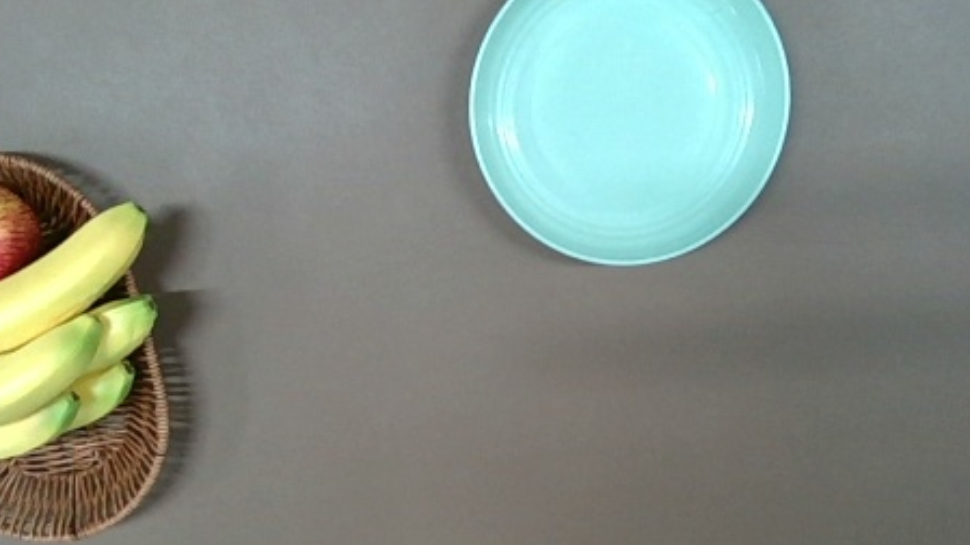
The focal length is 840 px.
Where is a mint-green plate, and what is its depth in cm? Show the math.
Pixel: (629, 102)
Edge pixels: (469, 102), (789, 102)
Apparent span = 789 − 469 = 320 px
True span ≈ 19.9 cm
Depth = focal length × true span / apparent span = 840 × 19.9 / 320 = 52.2 cm
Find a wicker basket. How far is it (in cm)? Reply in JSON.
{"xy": [87, 481], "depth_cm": 61.1}
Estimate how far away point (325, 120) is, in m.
0.559
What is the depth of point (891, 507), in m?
0.595
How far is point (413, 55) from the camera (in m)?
0.547
